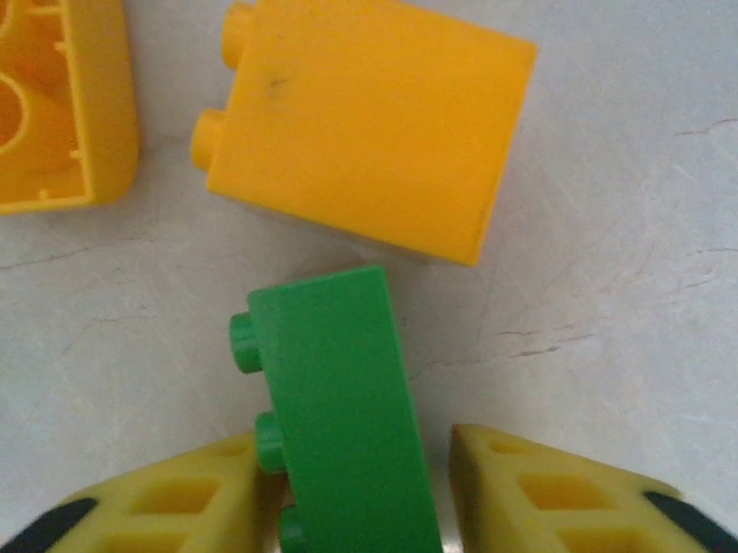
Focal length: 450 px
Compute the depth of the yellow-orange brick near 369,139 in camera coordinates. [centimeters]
6.0
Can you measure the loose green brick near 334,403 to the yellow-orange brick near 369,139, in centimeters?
3.6
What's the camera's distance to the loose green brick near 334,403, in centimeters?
6.3
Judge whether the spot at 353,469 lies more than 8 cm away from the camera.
no
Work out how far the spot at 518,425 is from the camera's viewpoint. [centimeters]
9.6
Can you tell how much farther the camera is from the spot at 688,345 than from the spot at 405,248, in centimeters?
3.3
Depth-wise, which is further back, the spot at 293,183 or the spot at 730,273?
spot at 730,273
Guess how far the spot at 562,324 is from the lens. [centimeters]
9.5
